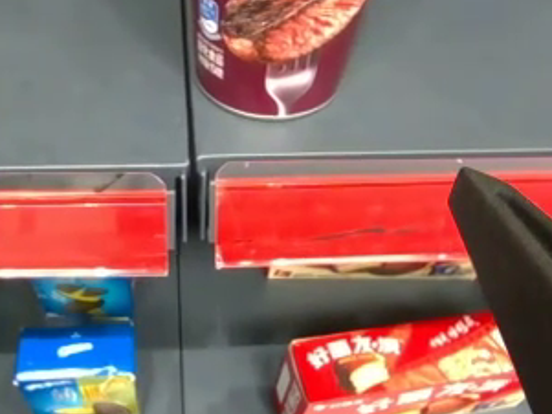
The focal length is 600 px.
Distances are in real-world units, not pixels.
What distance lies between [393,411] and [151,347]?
24.3 centimetres

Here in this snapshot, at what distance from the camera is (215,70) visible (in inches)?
9.82

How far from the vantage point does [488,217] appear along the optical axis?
0.379 ft

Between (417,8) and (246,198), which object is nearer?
(246,198)

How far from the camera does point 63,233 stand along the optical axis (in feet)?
0.78

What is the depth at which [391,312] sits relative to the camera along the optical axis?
0.68 metres

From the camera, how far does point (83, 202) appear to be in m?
0.23

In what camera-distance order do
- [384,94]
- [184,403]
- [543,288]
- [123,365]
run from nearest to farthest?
[543,288] < [384,94] < [123,365] < [184,403]

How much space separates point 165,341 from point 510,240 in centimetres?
55.5

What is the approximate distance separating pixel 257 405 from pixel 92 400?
0.17m

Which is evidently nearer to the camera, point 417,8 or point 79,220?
point 79,220

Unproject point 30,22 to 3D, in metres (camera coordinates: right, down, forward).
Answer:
(-0.122, -0.092, 0.283)

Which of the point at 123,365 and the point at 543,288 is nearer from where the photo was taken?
the point at 543,288

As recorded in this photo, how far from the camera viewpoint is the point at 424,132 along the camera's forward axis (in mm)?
266

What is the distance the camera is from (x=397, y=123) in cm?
26.8

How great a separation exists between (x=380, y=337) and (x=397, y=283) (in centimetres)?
17.0

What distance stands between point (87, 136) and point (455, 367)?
1.326 ft

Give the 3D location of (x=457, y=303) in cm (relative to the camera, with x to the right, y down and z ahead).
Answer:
(19.4, 10.5, 69.2)

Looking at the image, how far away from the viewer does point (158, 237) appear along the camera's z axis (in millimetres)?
245

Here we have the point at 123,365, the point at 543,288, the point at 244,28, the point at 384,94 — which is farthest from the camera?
the point at 123,365

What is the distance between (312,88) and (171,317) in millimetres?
441

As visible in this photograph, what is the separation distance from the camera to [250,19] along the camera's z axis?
0.735 ft

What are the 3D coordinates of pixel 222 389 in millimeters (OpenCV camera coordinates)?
(-55, 184, 602)
